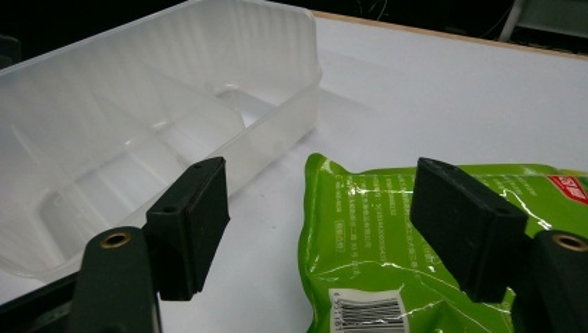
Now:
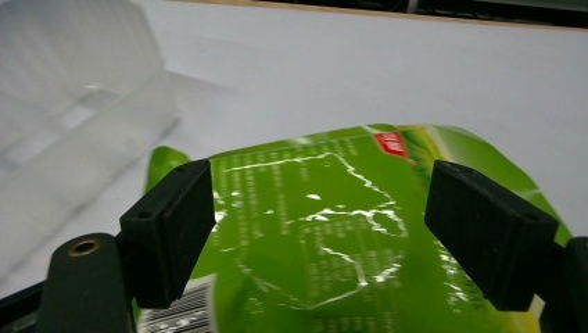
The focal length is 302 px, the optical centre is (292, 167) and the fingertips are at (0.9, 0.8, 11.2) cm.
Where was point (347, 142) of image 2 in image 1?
[519, 179]
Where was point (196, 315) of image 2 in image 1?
[393, 319]
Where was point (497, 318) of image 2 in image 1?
out of view
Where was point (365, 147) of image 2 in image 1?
[543, 189]
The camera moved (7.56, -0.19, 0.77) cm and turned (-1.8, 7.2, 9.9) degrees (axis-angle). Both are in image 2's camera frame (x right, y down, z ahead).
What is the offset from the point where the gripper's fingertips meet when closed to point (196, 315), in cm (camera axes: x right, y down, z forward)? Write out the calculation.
In image 1: (393, 319)
Lens distortion: small
With the camera's turn undone = (393, 319) rotated by (1.8, -7.2, -9.9) degrees = (374, 287)
Disparity in x = 374 - 196 = 178 px
Pixels from centre = 374 - 292 = 82 px
Depth = (focal length * move right - pixels from centre * move ahead) / disparity = (302 * 7.56 - 82 * 0.77) / 178 = (2283.12 - 63.14) / 178 = 2219.98 / 178 = 12.5 cm
Right of the camera = (x - centre x) * depth / focal length = (196 - 292) * 12.5 / 302 = -4.0 cm
Down from the camera = (y - centre y) * depth / focal length = (315 - 167) * 12.5 / 302 = 6.1 cm
Offset = (right, down, depth) - fingertips = (-4.0, 6.1, 12.5) - (0.9, 0.8, 11.2) = (-4.9, 5.3, 1.3) cm
Would the fingertips close on that exact spot? no
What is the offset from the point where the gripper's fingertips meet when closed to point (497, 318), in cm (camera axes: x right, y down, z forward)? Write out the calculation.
In image 1: out of view, so can't triangulate
Estimated depth: about 11.8 cm
Right of the camera = (x - centre x) * depth / focal length = (497 - 292) * 11.8 / 302 = 8.0 cm
Down from the camera = (y - centre y) * depth / focal length = (318 - 167) * 11.8 / 302 = 5.9 cm
Offset = (right, down, depth) - fingertips = (8.0, 5.9, 11.8) - (0.9, 0.8, 11.2) = (7.1, 5.1, 0.6) cm
Would the fingertips close on that exact spot? no
